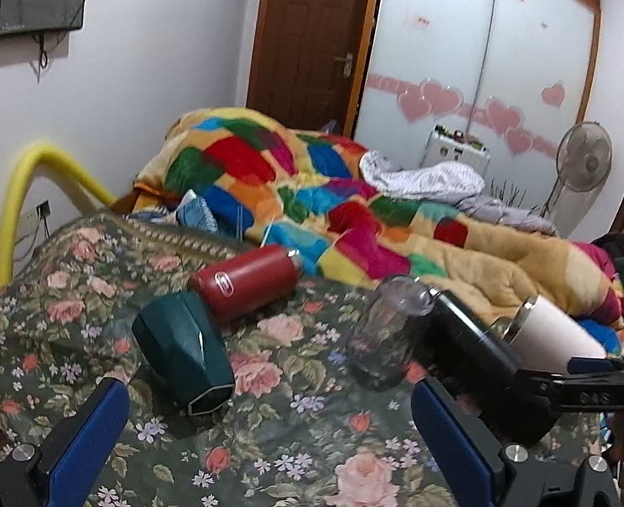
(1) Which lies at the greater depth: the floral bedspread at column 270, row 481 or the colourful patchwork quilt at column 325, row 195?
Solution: colourful patchwork quilt
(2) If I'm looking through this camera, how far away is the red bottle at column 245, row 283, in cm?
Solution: 32.1
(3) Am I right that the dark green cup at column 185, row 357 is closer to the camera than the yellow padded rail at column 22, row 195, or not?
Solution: yes
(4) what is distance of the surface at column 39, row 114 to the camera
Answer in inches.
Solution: 33.1
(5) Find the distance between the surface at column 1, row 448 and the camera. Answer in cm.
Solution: 18.7
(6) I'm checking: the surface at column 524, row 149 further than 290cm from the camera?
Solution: no
